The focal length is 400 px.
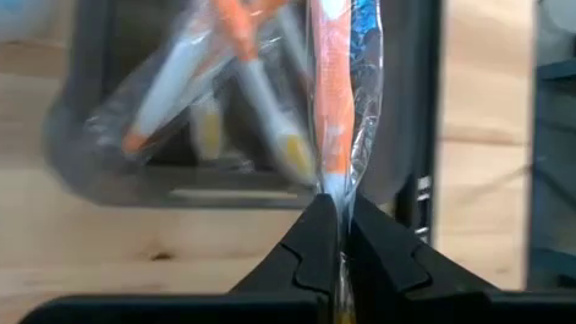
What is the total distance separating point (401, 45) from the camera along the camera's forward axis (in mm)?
246

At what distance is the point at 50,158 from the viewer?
7.65 inches

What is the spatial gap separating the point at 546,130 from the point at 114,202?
152.1 cm

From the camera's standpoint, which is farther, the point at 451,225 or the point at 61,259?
the point at 451,225

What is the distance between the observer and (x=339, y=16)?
4.97 inches

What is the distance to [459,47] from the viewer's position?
0.287 metres

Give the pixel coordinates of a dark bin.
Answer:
[115,169]

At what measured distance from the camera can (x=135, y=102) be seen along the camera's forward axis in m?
0.201

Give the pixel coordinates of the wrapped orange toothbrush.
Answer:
(333, 191)

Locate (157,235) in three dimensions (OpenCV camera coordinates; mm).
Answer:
(-69, 39, 215)

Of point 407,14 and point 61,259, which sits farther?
point 407,14

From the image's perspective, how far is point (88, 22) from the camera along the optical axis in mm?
196

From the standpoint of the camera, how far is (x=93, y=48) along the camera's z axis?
198 mm

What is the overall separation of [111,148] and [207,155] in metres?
0.047

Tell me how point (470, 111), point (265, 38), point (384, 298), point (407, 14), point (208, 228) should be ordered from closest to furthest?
point (384, 298) → point (265, 38) → point (208, 228) → point (407, 14) → point (470, 111)

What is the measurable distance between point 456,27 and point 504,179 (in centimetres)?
12.7

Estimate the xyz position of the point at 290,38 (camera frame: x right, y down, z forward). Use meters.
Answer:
(0.001, -0.056, 0.176)

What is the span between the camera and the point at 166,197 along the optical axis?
0.708ft

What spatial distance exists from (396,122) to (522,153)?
0.145 meters
